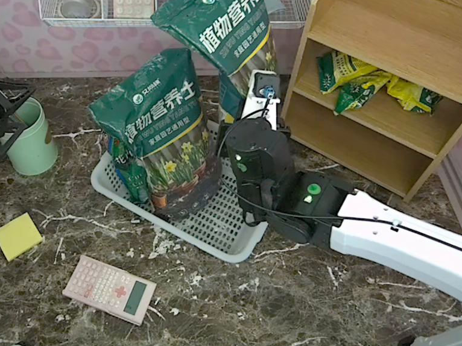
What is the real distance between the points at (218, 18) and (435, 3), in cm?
51.8
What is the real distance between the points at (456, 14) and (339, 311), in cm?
61.7
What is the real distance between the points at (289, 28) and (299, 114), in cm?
24.5
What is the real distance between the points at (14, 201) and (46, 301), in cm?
24.1
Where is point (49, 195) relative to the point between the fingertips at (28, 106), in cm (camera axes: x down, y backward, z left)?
19.5, -23.8, 3.1
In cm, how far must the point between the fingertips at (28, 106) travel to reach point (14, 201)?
32.6
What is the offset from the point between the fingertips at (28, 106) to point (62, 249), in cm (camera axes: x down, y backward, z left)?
28.9, -15.6, -1.9
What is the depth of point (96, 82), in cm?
123.1
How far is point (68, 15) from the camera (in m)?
0.983
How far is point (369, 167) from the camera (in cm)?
102.5
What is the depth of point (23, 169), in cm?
103.9
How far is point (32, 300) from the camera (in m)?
0.860
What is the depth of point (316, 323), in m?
0.825
